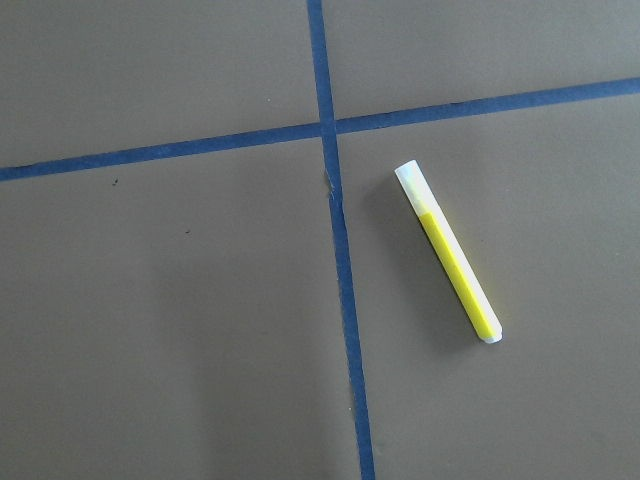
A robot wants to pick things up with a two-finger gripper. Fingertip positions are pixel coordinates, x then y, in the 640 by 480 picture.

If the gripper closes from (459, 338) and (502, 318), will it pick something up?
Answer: No

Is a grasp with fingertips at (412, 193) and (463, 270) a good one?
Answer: No

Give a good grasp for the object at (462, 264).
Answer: [[422, 264], [473, 239]]

